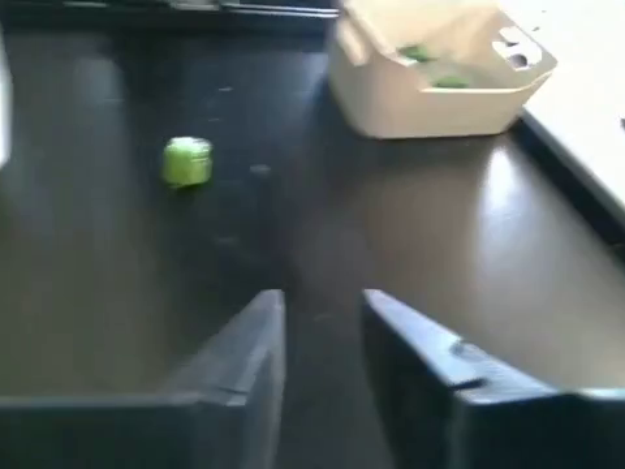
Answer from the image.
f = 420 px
Operator: Report the depth value at pixel (20, 60). A rough figure will do. Reply in plain English.
Robot: About 0.34 metres from the camera.
Operator: Pixel (250, 31) vs pixel (276, 196): how much deeper into the scene is the first? A rough figure will do. Reply in plain English.
Robot: Roughly 0.14 metres farther from the camera.
Operator: Pixel (610, 73) is how far from the camera? A rough figure will do. Reply in plain English.
Robot: I'd say 2.76 metres.
Operator: From where this photo was taken, how far away is pixel (130, 76)? A rough figure will do. Reply in plain English.
Robot: That's 0.36 metres.
